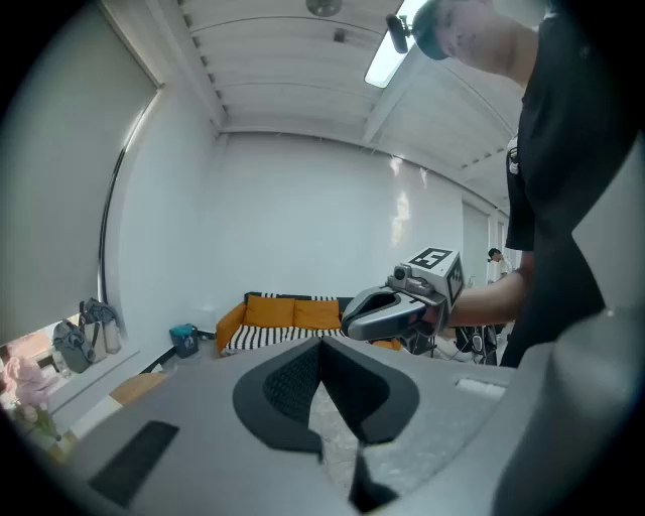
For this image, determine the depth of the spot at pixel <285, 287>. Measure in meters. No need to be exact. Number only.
1.8
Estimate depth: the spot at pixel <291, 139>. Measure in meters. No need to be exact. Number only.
1.8
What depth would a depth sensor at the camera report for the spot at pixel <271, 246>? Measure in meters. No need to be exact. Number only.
1.8
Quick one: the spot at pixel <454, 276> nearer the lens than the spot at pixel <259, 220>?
yes
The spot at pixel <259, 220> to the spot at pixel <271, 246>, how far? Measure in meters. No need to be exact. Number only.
0.4
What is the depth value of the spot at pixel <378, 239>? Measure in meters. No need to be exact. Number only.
2.0
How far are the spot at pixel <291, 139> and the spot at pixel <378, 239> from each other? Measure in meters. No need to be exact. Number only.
1.8
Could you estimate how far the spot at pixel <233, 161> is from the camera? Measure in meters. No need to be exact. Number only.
1.6
